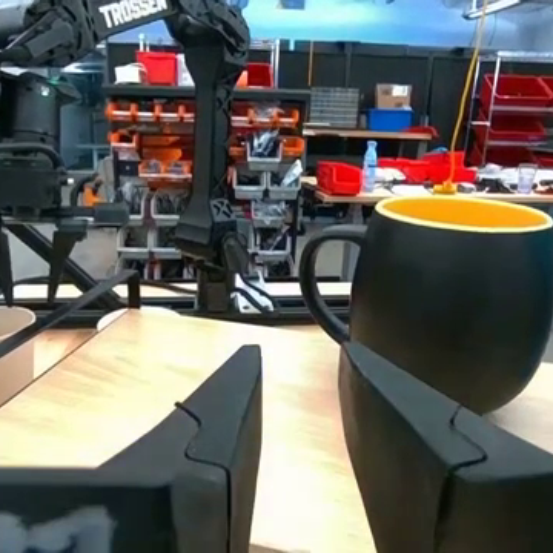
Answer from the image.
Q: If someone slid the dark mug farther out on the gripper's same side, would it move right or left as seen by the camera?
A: right
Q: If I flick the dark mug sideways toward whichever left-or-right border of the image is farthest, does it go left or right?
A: left
